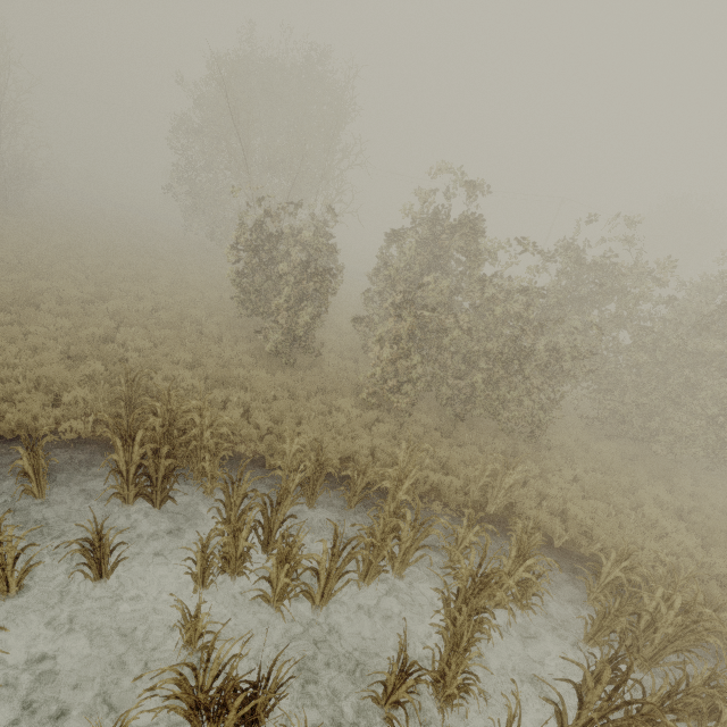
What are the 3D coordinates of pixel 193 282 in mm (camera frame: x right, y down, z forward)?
(-8446, -4039, 18078)

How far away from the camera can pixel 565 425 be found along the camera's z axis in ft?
42.3

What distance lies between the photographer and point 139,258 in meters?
20.4

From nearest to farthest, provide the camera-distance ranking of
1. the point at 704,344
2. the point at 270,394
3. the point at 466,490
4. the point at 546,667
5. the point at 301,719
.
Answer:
the point at 301,719, the point at 546,667, the point at 466,490, the point at 270,394, the point at 704,344

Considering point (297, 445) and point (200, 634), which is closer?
point (200, 634)

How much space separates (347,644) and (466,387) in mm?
7406

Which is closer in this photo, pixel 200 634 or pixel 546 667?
pixel 200 634

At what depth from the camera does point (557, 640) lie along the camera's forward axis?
19.6 ft

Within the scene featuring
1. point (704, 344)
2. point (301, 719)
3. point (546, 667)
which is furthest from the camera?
point (704, 344)

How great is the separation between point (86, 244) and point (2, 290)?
9775 millimetres

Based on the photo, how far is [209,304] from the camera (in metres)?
16.1

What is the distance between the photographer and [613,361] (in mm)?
12773

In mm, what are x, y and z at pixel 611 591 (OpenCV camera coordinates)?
(4574, 4197, 6699)

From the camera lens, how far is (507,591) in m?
5.95

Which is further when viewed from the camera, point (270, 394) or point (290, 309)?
point (290, 309)

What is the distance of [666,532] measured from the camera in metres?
8.71

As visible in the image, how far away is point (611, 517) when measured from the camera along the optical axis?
830 cm

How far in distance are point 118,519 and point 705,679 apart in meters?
8.93

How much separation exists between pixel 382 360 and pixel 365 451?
2849mm

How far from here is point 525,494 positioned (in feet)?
28.7

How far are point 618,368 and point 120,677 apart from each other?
15.0m

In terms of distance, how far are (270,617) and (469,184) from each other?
491 inches

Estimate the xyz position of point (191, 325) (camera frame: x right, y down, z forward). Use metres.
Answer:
(-6.52, -1.44, 13.77)
